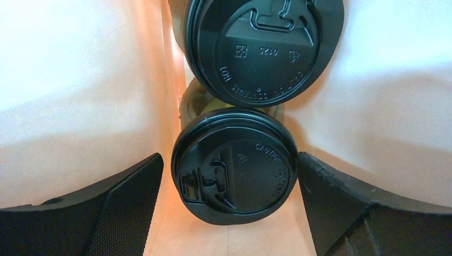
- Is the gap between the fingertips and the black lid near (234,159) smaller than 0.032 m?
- Yes
